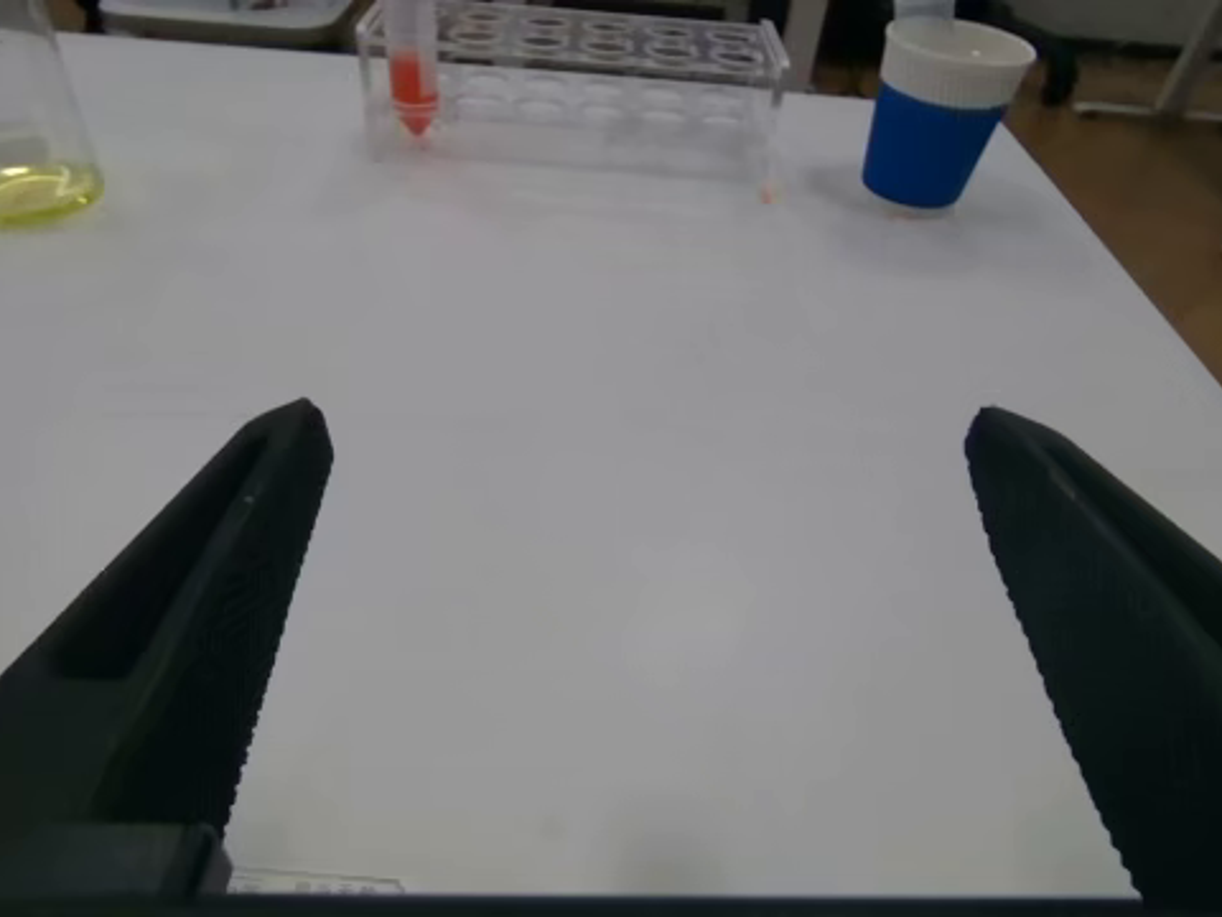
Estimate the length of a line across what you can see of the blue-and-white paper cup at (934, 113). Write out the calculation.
True size ≈ 6.4 cm
Endpoints: (877, 104), (997, 124)
Apparent size = √((997 − 877)² + (124 − 104)²) = 122 px
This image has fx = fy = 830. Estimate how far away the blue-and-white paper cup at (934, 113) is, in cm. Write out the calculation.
Distance = focal length × true size / apparent size = 830 × 6.4 / 122 = 43.5 cm
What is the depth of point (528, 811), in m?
0.225
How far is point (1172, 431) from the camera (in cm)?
36.2
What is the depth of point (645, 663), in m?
0.261
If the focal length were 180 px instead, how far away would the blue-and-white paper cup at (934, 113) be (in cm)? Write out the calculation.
Distance = focal length × true size / apparent size = 180 × 6.4 / 122 = 9.4 cm
